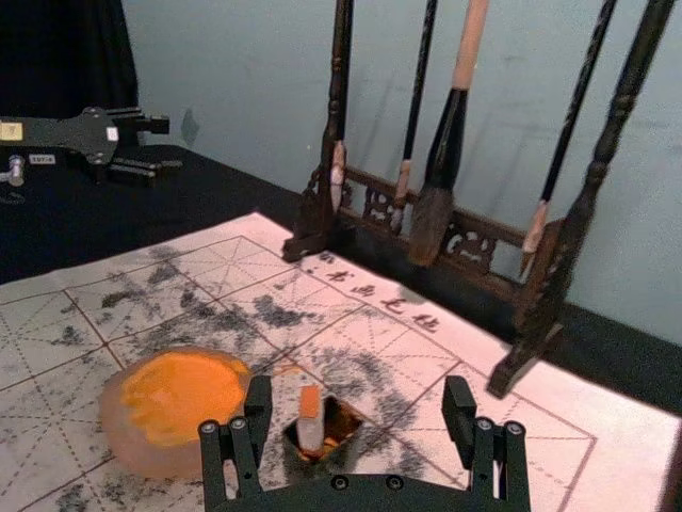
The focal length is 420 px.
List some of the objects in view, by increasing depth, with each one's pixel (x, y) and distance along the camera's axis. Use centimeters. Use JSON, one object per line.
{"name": "small square container", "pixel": [342, 425], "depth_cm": 23.9}
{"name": "plate with orange paint", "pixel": [152, 410], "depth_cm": 25.3}
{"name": "calligraphy brush", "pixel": [533, 238], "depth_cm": 29.1}
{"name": "calligraphy brush", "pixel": [433, 209], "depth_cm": 32.8}
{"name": "wooden brush stand", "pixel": [470, 241], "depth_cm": 34.3}
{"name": "white calligraphy practice mat", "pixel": [372, 344], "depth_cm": 34.6}
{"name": "calligraphy brush", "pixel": [339, 157], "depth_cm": 41.2}

